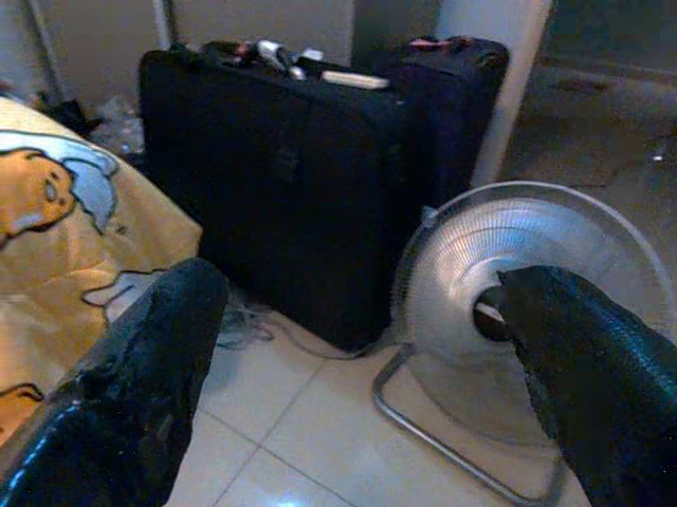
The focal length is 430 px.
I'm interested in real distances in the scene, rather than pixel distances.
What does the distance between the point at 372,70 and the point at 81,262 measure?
0.668m

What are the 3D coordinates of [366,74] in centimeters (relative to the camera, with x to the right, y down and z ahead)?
(5.6, -35.2, 85.8)

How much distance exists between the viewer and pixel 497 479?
0.792 m

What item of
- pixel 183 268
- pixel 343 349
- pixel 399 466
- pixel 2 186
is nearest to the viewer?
pixel 183 268

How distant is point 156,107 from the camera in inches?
38.67

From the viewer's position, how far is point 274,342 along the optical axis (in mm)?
1023

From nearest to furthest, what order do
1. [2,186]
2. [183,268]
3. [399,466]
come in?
[183,268] < [2,186] < [399,466]

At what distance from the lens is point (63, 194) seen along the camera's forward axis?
1.956 feet

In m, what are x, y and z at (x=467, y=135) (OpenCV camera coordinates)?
(0.278, -0.246, 0.925)

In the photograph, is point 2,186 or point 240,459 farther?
point 240,459

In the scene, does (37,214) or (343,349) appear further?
(343,349)

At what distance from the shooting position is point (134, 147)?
1196mm

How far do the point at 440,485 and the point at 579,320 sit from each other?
831 mm

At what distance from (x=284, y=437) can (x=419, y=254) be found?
45.0 cm

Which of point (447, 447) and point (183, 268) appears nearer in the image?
point (183, 268)

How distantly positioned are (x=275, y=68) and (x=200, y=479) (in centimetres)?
81.0

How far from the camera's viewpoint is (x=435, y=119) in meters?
0.879

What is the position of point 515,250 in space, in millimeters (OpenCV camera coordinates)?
(295, 2, 712)

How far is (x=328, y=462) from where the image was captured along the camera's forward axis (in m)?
0.812

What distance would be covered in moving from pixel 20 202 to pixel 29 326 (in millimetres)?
175

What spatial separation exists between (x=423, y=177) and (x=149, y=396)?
87.8 cm

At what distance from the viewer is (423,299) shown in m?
0.806

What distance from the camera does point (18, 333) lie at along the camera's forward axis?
580 mm
